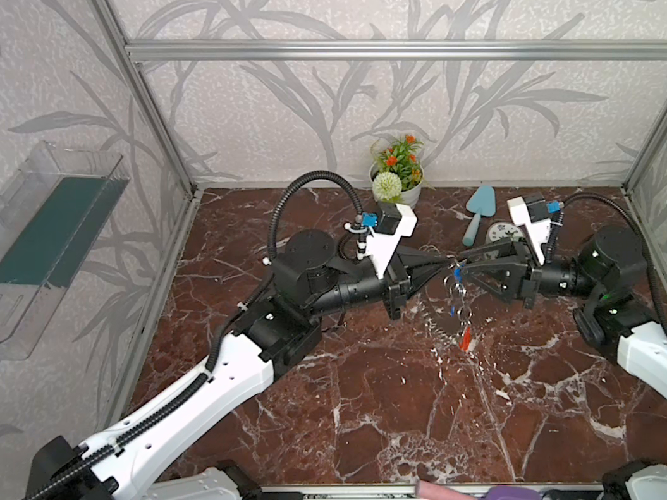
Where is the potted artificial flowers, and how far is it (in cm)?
(396, 175), 105.1 cm
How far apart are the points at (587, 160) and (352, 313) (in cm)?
74.8
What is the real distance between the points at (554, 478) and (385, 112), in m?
0.832
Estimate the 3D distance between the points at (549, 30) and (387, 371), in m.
0.773
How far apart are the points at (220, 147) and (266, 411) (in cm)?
67.2
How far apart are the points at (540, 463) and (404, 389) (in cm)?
26.7
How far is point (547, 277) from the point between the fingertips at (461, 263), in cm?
11.8
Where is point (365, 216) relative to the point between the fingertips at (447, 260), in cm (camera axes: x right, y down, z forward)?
-10.7, -5.8, -9.0
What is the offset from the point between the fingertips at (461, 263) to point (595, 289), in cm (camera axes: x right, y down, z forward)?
16.5, 2.9, -6.4
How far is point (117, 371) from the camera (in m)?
0.961
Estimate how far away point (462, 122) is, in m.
1.150
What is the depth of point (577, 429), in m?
0.847
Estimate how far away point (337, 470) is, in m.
0.799
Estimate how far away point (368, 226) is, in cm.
56.0
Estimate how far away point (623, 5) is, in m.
0.933
